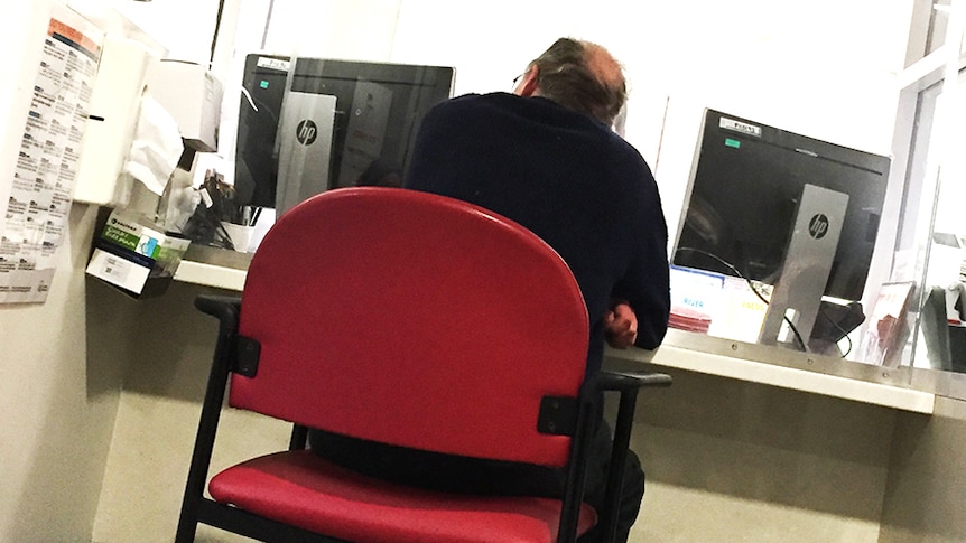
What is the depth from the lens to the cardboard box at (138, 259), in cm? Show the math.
Opposite edges: (94, 236), (175, 275)
Physical span across the line of sight: about 17.0 cm
Span in the image = sqrt((175 - 94)^2 + (275 - 236)^2) = 90 px
Focal length: about 820 px
Depth = focal length * physical span / span in the image = 820 * 17.0 / 90 = 154.9 cm
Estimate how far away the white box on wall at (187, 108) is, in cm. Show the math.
Opposite edges: (196, 63), (196, 150)
Physical span across the line of sight: about 18.3 cm
Span in the image = 150 - 63 = 87 px
Depth = focal length * physical span / span in the image = 820 * 18.3 / 87 = 172.5 cm
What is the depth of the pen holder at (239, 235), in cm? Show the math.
Opposite edges: (222, 224), (253, 229)
Physical span across the line of sight: about 7.5 cm
Span in the image = sqrt((253 - 222)^2 + (229 - 224)^2) = 31 px
Depth = focal length * physical span / span in the image = 820 * 7.5 / 31 = 198.4 cm
